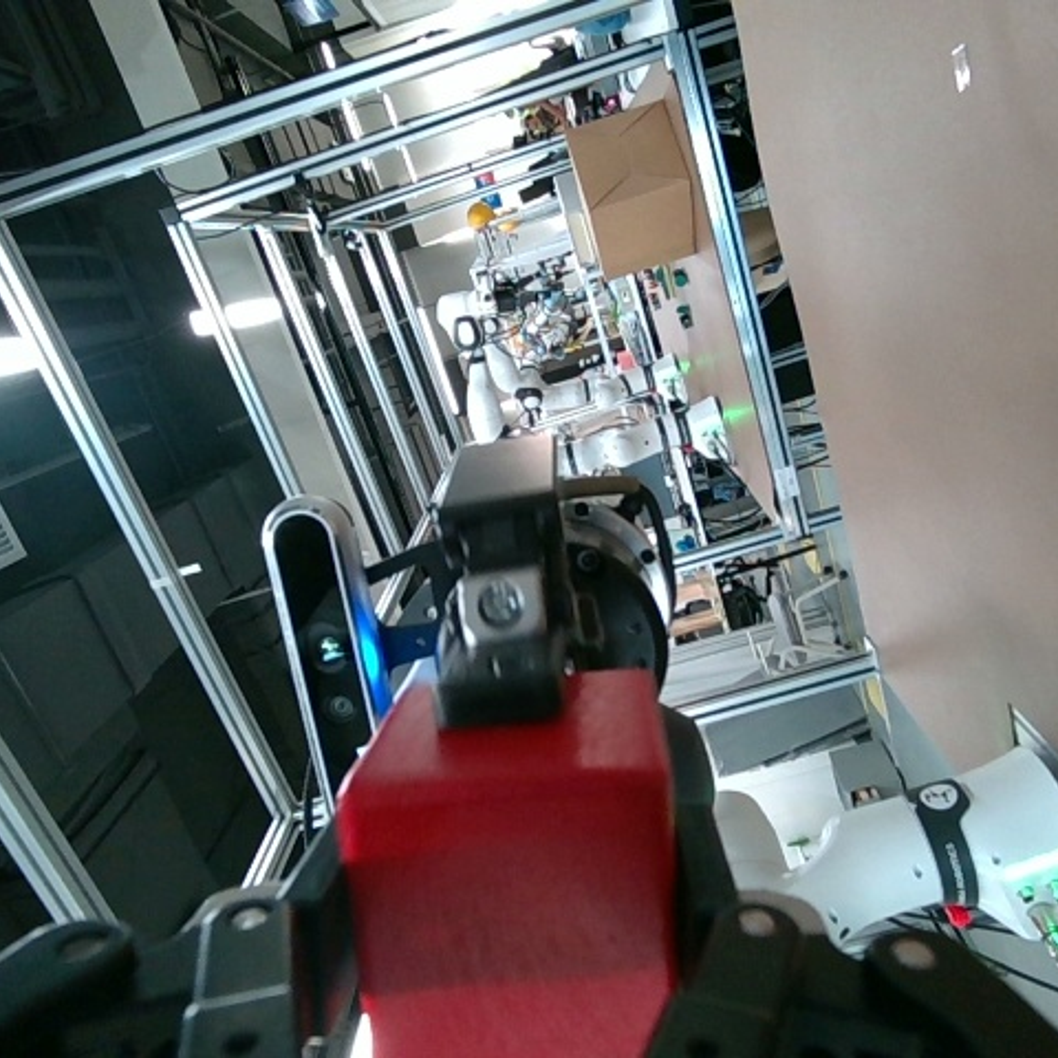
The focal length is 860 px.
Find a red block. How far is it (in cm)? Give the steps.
Pixel: (505, 849)
Endpoints: (349, 878), (673, 861)
Size in the image = sqrt((673 - 349)**2 + (878 - 861)**2) = 324 px
Actual size ~ 4.9 cm
Distance from the camera = focal length * actual size / size in the image = 860 * 4.9 / 324 = 13.0 cm
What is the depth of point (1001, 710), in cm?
97.2
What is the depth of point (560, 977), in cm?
13.0
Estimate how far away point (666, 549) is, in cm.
27.2
